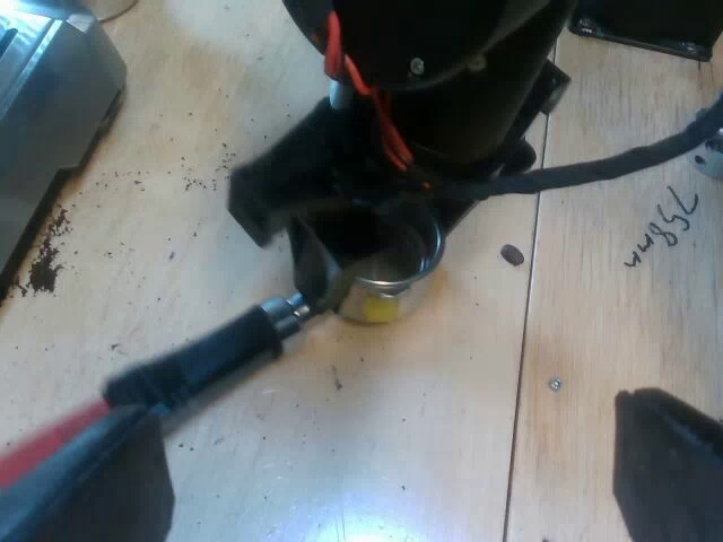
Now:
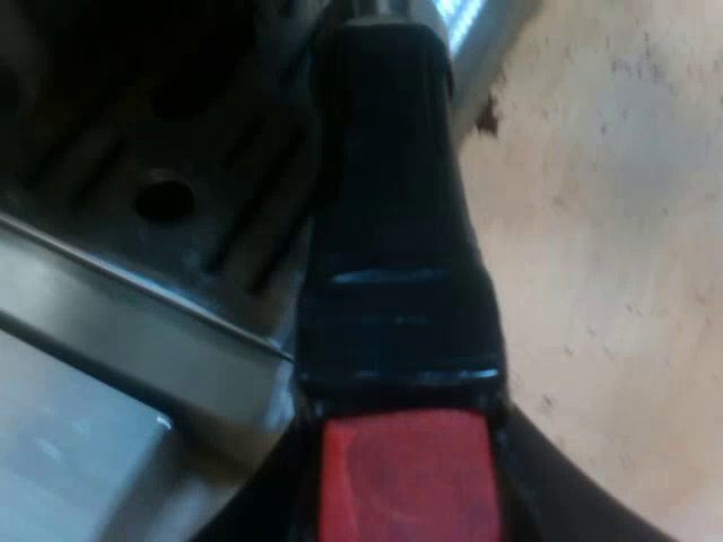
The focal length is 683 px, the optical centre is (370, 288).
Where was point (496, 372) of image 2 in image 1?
moved
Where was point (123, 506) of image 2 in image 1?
out of view
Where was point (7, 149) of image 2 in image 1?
out of view
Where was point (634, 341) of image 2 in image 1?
[184, 484]
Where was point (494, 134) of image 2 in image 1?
[51, 291]
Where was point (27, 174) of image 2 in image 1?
out of view
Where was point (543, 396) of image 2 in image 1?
out of view
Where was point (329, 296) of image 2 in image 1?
moved
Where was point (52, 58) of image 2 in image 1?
out of view
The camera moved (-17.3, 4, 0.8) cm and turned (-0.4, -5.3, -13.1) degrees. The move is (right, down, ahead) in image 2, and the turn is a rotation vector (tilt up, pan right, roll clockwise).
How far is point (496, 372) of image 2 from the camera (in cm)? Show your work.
Same point in image 1: it moved, so can't triangulate
Estimated depth ≈ 8.7 cm
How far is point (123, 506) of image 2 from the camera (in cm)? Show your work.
Same point in image 1: out of view, so can't triangulate
Estimated depth ≈ 18.5 cm
